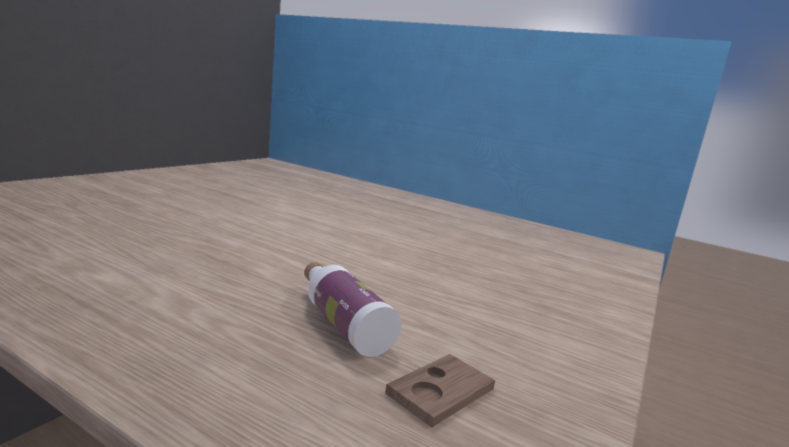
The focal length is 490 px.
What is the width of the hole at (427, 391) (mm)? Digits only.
34
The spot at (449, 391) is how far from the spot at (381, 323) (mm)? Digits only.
116
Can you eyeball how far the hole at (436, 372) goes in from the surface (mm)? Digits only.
9
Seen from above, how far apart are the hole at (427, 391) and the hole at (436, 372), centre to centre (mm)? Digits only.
40
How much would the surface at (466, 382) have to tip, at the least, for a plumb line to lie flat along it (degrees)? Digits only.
90
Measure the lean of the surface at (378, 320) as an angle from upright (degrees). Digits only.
0
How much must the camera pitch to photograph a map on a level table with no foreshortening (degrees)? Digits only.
74
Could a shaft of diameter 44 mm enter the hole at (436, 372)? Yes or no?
No.
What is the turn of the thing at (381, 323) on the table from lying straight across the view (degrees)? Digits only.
58
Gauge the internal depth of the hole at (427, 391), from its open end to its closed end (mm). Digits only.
7
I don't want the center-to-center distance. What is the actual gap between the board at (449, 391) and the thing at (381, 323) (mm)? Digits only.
55
